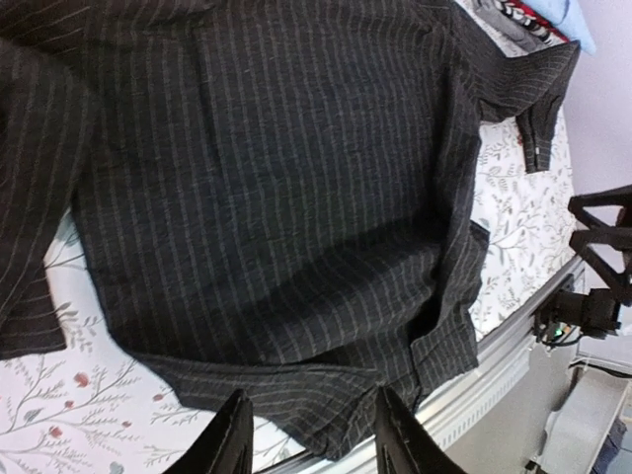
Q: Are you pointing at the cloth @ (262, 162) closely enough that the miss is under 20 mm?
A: no
